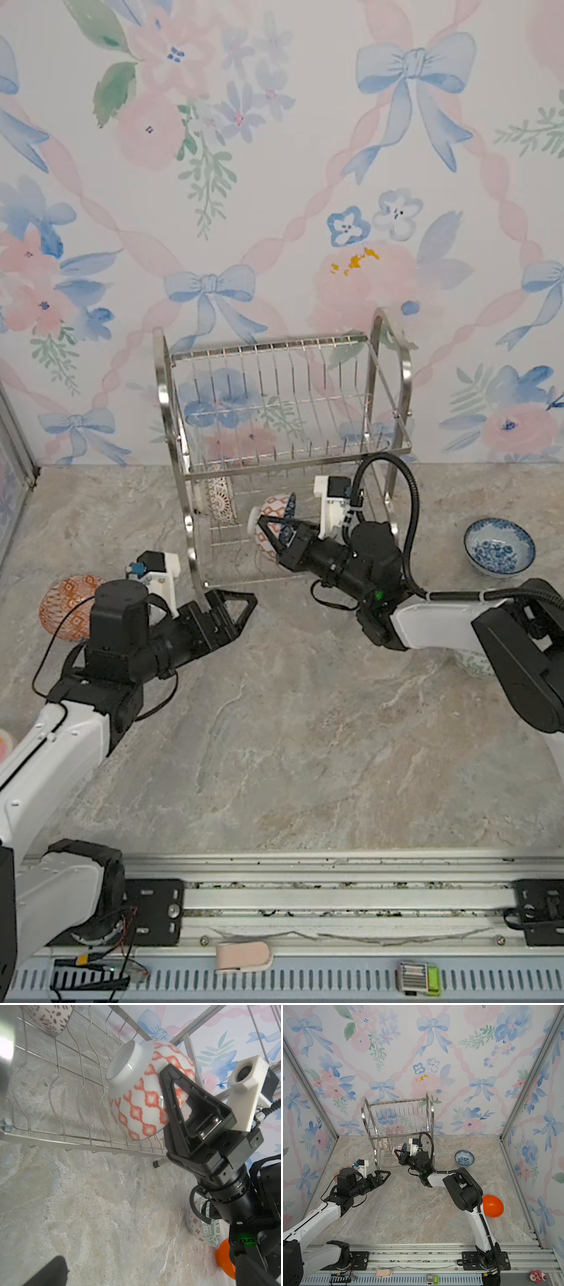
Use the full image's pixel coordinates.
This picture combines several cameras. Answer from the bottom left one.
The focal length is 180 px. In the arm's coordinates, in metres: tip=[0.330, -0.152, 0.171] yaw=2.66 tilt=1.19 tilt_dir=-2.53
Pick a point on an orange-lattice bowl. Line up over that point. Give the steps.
Orange-lattice bowl: at (138, 1095)
Spot straight below the gripper: (34, 1267)
Error right in the image ≈ 0.002 m
Error up in the image ≈ 0.136 m
Image right, in the arm's axes = (cos(yaw), sin(yaw)) = (cos(2.66), sin(2.66)) = (-0.886, 0.463)
Image up, in the arm's axes = (-sin(yaw), cos(yaw)) = (-0.463, -0.886)
Move = error right × image right + error up × image up = 0.002 × (-0.886, 0.463) + 0.136 × (-0.463, -0.886) = (-0.065, -0.120) m
Target = tip + move = (0.330, -0.152) + (-0.065, -0.120) = (0.265, -0.272) m
Distance to move = √((-0.065)² + (-0.120)²) = 0.136 m
Lined up already (within 0.02 m)? 0.136 ≥ 0.02, so no
